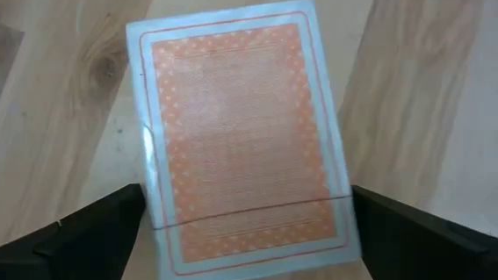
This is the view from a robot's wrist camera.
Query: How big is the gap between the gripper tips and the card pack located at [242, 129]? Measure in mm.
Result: 29 millimetres
